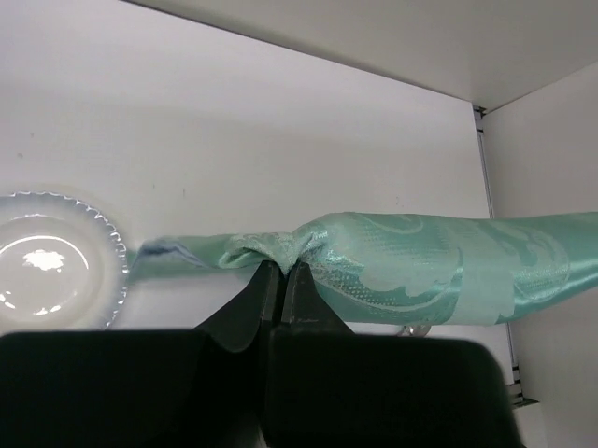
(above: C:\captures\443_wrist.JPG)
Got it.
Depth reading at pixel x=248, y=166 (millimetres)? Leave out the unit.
622

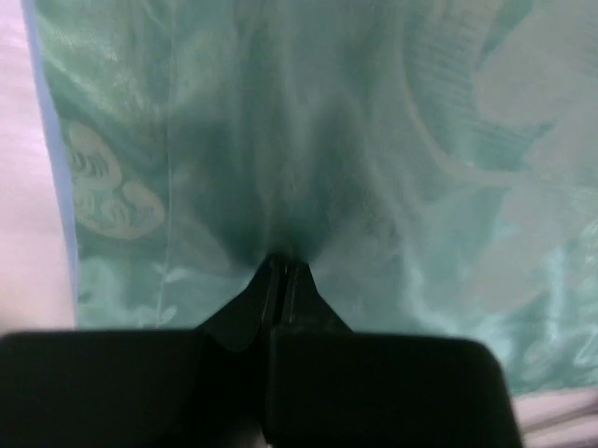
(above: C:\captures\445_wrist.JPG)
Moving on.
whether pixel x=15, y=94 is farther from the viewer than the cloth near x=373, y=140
nope

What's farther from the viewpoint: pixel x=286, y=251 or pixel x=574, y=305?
pixel x=574, y=305

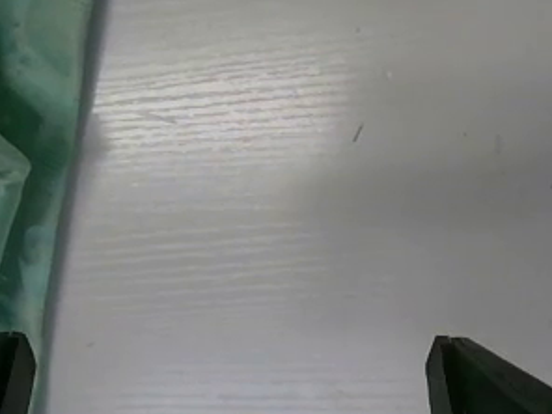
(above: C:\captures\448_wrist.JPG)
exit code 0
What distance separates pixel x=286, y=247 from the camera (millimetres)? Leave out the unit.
264

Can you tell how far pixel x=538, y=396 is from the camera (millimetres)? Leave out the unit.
107

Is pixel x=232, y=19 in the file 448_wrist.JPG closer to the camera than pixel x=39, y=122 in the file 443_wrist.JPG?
yep

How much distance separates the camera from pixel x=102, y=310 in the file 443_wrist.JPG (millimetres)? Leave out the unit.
488

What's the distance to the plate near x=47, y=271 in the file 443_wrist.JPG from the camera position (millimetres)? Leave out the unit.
469

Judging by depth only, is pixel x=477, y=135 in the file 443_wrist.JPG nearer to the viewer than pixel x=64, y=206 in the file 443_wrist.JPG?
nope

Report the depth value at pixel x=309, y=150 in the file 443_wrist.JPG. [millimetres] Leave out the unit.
683

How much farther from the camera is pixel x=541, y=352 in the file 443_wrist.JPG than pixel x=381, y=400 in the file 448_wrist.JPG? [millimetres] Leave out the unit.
569

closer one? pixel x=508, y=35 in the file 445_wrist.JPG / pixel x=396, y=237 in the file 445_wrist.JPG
pixel x=508, y=35 in the file 445_wrist.JPG

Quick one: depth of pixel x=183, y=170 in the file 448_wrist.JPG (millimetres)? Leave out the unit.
267

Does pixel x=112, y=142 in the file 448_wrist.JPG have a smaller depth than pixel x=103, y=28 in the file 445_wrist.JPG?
nope

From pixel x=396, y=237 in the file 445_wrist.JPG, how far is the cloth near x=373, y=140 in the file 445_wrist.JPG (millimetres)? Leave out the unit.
46

